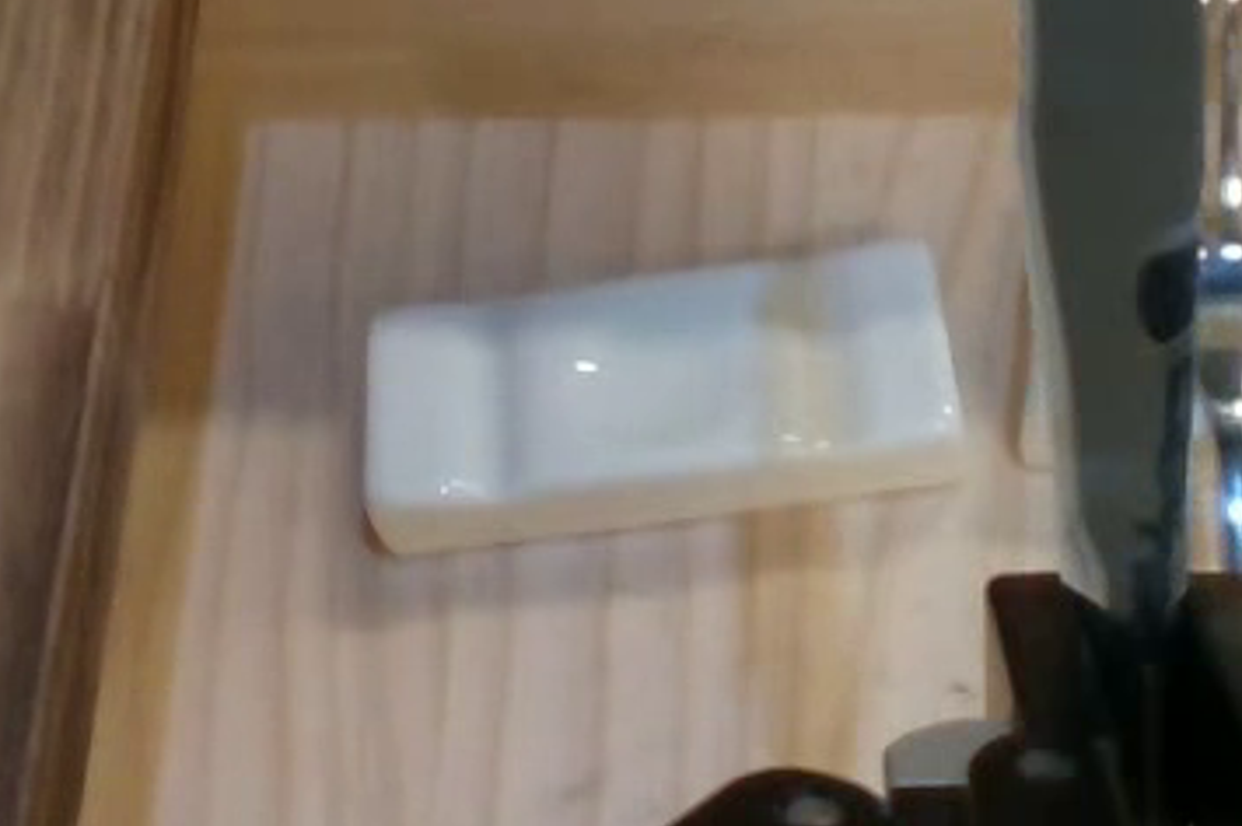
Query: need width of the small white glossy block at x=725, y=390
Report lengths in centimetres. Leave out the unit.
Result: 4.3
